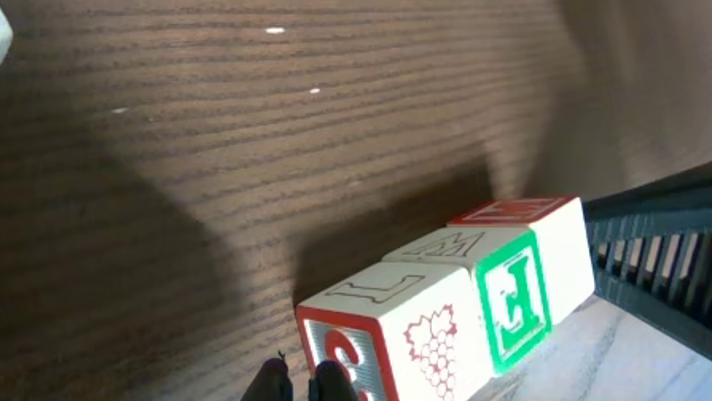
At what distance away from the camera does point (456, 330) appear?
0.392 ft

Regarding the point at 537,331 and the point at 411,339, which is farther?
the point at 537,331

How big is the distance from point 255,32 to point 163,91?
30 millimetres

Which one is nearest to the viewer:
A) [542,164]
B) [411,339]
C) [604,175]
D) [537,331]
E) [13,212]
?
[13,212]

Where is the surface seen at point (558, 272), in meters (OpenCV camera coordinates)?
(0.056, 0.020, 0.151)

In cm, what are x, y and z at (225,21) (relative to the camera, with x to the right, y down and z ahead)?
(-3.1, -4.2, 11.8)

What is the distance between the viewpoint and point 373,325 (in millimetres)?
107

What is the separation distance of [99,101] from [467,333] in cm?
9.5

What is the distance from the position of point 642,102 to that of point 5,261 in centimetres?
30.5

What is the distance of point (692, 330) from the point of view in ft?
0.59

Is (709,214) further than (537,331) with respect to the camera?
Yes

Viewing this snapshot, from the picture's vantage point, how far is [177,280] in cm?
10.7

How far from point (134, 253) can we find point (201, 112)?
34mm

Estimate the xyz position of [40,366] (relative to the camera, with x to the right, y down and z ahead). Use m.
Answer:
(-0.057, 0.030, 0.088)

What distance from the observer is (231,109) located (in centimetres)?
11.8

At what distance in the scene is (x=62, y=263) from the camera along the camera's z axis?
0.299 feet

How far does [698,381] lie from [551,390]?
181 mm

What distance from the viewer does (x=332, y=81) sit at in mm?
140

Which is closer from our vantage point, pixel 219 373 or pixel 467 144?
pixel 219 373

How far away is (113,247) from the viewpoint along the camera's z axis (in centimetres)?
9.8

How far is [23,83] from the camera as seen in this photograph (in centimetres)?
8.8

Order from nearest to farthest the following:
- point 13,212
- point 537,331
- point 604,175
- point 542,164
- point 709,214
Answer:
point 13,212 → point 537,331 → point 709,214 → point 542,164 → point 604,175

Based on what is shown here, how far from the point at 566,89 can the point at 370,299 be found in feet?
0.53
